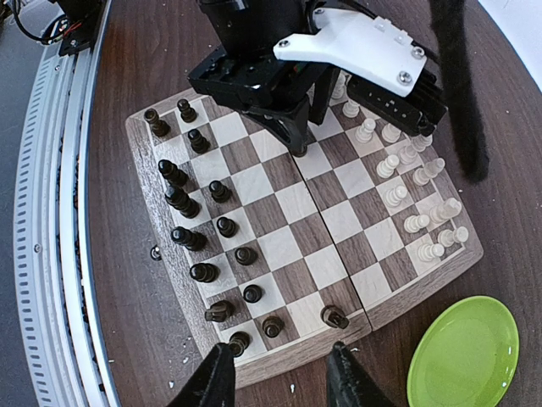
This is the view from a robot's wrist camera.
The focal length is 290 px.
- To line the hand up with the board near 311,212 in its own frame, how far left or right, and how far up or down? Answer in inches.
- Right by 1.1 inches, then down by 0.8 inches.
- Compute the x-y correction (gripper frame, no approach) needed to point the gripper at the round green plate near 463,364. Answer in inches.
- Right by 7.8 inches, then down by 6.3 inches.
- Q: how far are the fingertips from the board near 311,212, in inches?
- 6.4 inches.
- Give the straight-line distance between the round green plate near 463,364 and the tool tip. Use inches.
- 10.4 inches.
